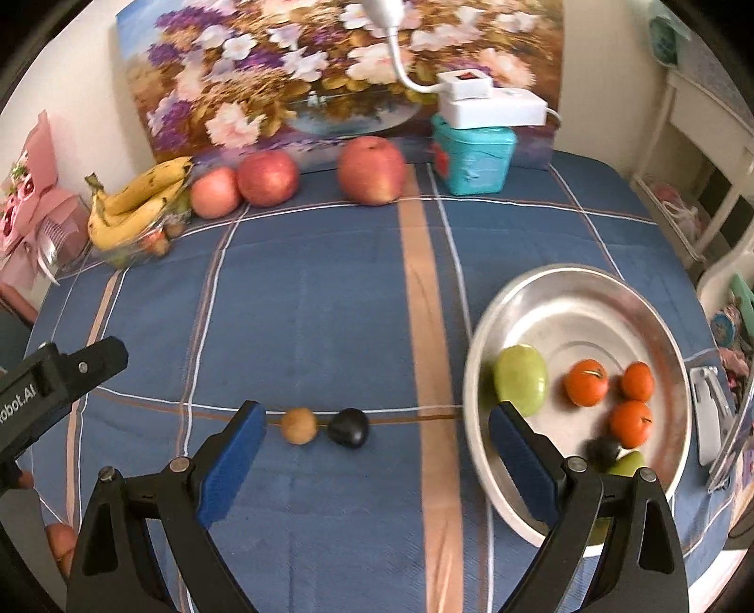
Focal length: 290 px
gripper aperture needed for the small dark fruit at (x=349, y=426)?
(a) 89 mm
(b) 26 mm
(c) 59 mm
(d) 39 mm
b
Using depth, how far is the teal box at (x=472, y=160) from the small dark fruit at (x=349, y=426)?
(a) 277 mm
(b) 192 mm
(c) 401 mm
a
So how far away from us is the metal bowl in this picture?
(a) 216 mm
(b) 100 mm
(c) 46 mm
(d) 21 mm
a
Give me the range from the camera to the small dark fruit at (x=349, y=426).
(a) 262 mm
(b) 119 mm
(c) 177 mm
c
